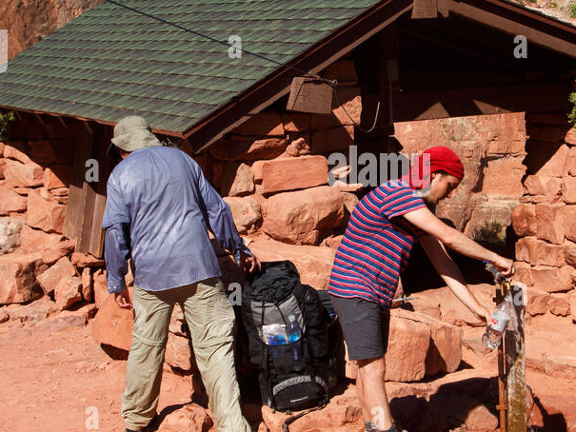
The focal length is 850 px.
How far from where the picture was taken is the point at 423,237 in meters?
4.63

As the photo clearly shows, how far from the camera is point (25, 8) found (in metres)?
23.3

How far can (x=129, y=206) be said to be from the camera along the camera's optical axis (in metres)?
5.32

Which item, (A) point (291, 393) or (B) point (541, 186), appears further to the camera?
(B) point (541, 186)

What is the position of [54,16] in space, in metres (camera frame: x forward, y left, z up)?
(24.06, 6.29, 5.43)

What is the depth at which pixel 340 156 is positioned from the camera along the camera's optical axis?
765 cm

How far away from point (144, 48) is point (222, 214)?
14.1 feet

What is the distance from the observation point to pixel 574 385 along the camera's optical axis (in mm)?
6546

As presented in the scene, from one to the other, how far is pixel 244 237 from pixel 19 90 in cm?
427

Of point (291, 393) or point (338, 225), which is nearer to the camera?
point (291, 393)

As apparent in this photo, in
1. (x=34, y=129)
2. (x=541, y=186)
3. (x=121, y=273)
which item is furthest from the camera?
(x=34, y=129)

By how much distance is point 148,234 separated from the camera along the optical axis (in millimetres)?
5271

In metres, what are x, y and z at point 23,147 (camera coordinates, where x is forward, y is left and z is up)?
(11.05, 3.27, 0.86)

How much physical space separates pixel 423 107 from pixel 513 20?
1325 mm

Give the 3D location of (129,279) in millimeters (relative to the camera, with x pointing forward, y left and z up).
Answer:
(7611, 1358, -551)

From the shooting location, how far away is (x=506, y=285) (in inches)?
171

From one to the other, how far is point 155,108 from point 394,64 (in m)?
2.36

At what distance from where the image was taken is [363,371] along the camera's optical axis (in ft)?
15.5

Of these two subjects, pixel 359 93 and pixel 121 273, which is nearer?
pixel 121 273

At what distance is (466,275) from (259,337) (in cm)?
481

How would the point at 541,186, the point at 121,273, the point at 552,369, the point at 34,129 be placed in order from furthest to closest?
1. the point at 34,129
2. the point at 541,186
3. the point at 552,369
4. the point at 121,273

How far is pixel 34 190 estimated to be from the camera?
10.8m

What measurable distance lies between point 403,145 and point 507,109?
232 cm
